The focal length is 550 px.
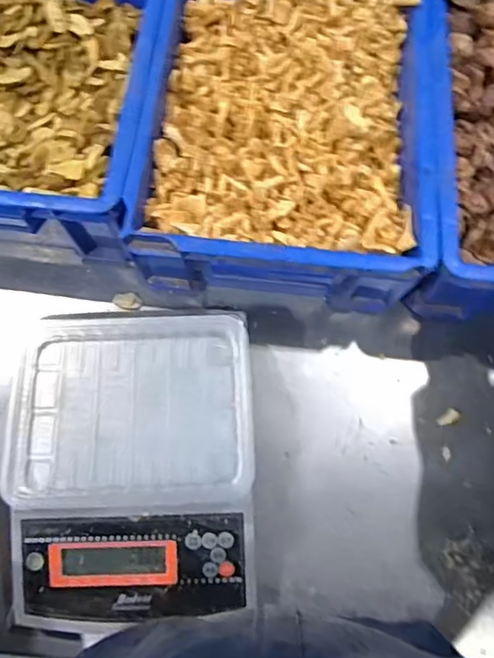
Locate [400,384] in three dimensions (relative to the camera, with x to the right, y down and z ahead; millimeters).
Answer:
(146, 48, 553)

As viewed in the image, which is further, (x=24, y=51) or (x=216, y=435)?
(x=24, y=51)

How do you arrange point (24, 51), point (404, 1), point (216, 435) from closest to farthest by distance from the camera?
point (216, 435) < point (404, 1) < point (24, 51)

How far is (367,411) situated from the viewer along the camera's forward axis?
54.7 centimetres

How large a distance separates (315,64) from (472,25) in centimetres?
16.3

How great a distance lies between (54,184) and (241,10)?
271 mm

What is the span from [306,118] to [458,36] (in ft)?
0.635

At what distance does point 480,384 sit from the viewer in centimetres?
55.1

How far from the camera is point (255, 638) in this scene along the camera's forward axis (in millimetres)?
310

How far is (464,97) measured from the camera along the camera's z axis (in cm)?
50.4

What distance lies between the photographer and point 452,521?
0.524 meters

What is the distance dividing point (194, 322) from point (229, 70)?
0.262 metres

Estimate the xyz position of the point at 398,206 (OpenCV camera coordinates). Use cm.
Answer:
(13.7, -11.4, 49.6)

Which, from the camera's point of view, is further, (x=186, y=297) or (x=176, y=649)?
(x=186, y=297)

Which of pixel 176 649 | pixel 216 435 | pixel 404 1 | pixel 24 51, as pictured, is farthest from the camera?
pixel 24 51

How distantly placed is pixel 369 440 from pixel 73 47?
0.522 metres

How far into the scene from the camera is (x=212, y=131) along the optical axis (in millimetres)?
506

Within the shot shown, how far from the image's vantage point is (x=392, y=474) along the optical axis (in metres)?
0.534

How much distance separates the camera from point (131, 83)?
47.9 centimetres

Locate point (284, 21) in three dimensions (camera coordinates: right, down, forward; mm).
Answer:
(40, -327, 546)

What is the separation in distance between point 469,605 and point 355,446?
5.90 inches

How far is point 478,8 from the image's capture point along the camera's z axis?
51.6 cm

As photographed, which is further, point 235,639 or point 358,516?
point 358,516
